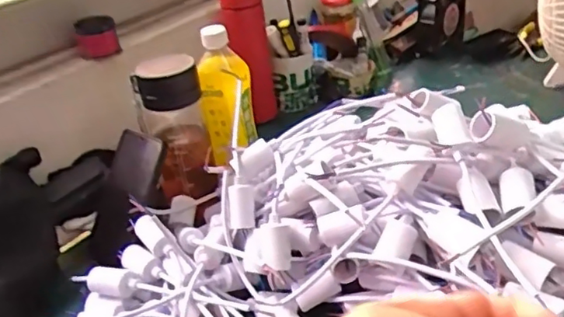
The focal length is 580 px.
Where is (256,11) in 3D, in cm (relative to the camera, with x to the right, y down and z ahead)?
(-3.8, -21.9, 85.8)

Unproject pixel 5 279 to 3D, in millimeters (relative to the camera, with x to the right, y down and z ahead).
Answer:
(-280, 122, 581)

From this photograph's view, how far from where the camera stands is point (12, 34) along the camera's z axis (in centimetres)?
72.4

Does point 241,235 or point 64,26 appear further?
point 64,26

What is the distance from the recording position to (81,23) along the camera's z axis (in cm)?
74.8

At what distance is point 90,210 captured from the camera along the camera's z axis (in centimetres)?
71.6

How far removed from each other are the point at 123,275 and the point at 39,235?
147 millimetres

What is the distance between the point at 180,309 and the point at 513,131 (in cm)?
34.7

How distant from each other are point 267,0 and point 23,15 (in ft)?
1.29

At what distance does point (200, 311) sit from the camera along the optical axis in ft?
1.78

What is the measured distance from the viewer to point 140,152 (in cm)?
64.1

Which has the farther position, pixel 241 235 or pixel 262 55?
pixel 262 55

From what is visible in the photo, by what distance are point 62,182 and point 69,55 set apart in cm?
17.4

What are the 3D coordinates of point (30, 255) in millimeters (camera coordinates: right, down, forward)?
(-274, 106, 629)

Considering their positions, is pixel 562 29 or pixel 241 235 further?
pixel 562 29

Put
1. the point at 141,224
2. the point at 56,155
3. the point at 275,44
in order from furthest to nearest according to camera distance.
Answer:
1. the point at 275,44
2. the point at 56,155
3. the point at 141,224

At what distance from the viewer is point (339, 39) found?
3.314 ft

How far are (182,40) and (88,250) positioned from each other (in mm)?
331

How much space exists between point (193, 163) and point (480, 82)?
1.848ft

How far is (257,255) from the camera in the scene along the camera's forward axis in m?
0.56

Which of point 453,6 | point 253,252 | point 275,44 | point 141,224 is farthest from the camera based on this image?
point 453,6

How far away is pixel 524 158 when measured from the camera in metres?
0.52

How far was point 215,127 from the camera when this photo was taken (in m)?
0.75
